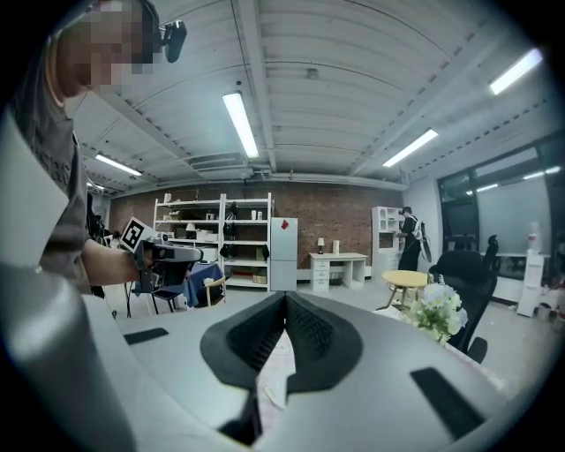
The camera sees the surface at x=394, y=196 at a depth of 3.31 m.
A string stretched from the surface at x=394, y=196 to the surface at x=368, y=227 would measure 1.39 m.
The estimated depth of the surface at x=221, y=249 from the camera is 2.48 m.
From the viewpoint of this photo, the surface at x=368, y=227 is 3.24 m away.
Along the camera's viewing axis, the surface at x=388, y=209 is 3.01 m out.
